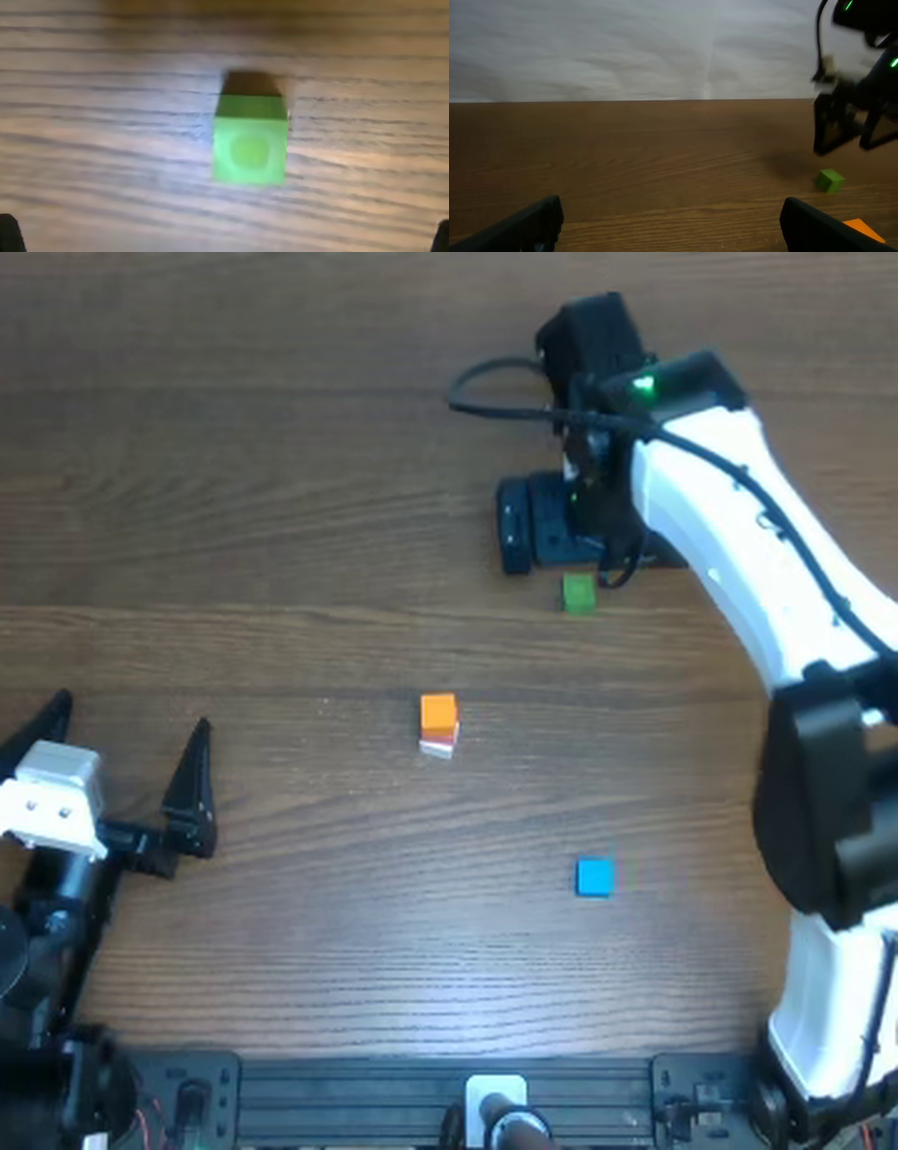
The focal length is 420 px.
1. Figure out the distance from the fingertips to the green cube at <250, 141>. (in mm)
54 mm
